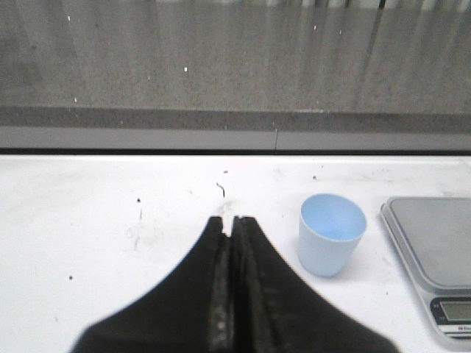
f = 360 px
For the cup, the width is 66mm.
